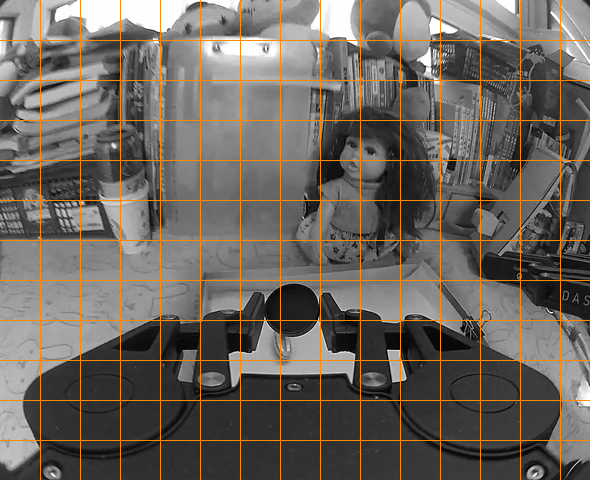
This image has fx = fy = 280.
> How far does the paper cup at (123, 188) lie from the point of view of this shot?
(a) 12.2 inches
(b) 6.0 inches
(a)
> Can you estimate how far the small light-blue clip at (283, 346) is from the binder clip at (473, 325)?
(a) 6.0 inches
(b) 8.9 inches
(b)
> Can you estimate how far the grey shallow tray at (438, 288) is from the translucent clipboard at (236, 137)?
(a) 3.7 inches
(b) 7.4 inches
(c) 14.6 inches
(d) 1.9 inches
(c)
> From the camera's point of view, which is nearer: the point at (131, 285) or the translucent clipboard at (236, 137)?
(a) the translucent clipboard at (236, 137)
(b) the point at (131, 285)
(b)
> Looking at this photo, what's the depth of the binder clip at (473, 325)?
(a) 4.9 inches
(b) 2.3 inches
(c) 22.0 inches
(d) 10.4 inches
(d)
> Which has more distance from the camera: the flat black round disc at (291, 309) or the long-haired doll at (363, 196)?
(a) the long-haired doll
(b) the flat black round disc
(a)
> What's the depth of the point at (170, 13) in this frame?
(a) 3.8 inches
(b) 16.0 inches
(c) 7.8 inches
(b)
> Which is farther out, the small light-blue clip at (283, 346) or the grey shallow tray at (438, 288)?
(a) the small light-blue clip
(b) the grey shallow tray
(b)
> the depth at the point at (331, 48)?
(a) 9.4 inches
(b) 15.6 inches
(b)
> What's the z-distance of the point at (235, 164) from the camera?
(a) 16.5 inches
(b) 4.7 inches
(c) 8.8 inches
(a)
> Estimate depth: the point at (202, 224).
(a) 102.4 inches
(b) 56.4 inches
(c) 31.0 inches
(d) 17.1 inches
(d)
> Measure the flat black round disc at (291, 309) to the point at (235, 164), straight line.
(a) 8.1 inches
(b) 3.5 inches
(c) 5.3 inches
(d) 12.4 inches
(d)
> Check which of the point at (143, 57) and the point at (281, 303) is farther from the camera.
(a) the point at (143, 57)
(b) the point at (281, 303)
(a)
